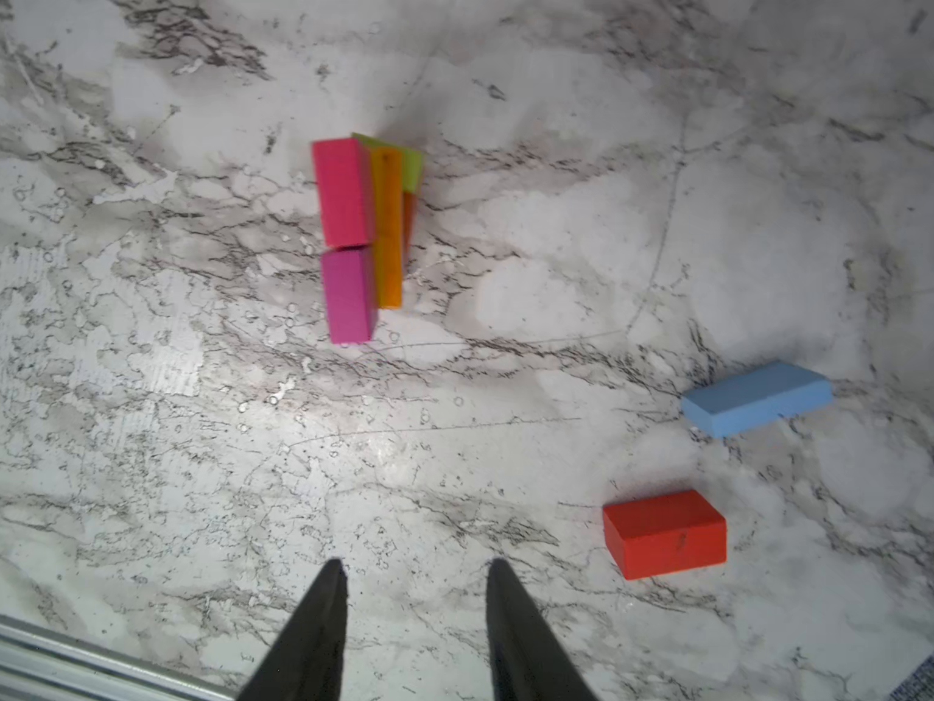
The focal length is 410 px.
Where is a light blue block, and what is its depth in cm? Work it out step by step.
Location: (738, 404)
Edges: (748, 373), (765, 423)
Size in pixels = √((765 - 748)² + (423 - 373)²) = 53 px
True size ≈ 2.8 cm
Distance from the camera = focal length · true size / size in pixels = 410 · 2.8 / 53 = 21.7 cm
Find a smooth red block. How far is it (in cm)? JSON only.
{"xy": [340, 156], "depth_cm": 12.7}
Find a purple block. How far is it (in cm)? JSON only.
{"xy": [348, 270], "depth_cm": 13.7}
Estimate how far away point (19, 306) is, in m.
0.232
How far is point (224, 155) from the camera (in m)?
0.210
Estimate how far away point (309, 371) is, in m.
0.241
